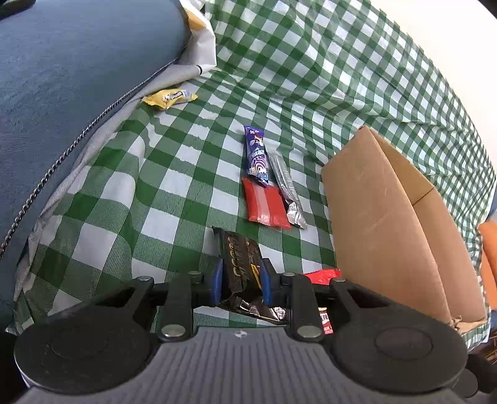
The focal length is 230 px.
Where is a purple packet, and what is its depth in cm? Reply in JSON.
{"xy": [256, 152], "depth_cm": 32.1}
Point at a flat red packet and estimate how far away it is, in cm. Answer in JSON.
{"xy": [266, 205], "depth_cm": 27.8}
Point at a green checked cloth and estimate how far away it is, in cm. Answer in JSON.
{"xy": [174, 186], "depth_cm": 24.4}
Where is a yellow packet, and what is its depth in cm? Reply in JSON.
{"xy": [169, 96], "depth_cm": 29.8}
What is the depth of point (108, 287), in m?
0.14
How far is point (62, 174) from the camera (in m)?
0.17
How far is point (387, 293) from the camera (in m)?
0.20
